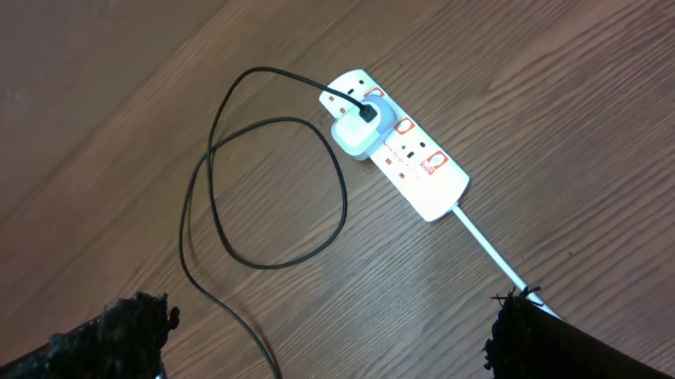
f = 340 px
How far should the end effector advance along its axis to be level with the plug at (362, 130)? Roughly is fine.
29 cm
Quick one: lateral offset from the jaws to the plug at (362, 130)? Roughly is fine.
3 cm right
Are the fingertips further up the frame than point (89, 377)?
yes
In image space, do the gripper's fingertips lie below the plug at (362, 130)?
yes
